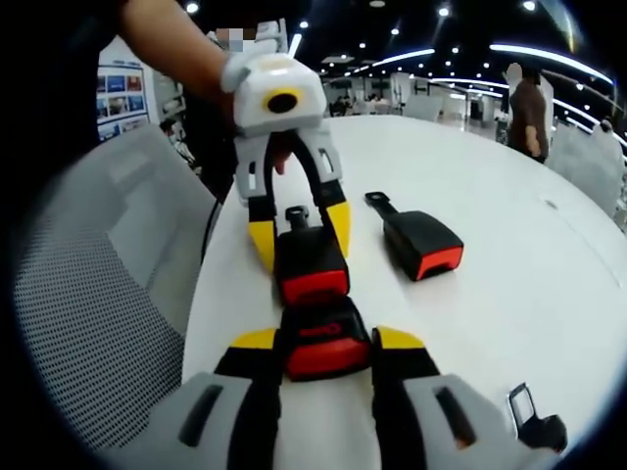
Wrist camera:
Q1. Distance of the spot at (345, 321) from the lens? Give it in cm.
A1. 11.1 cm.

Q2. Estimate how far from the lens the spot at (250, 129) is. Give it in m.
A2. 0.144 m.

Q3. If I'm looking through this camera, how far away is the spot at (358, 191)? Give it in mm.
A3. 293 mm.

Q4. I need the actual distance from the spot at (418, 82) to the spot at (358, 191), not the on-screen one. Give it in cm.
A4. 660.1 cm.

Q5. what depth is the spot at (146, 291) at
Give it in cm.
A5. 14.3 cm.

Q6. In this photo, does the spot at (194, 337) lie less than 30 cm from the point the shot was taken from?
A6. Yes.

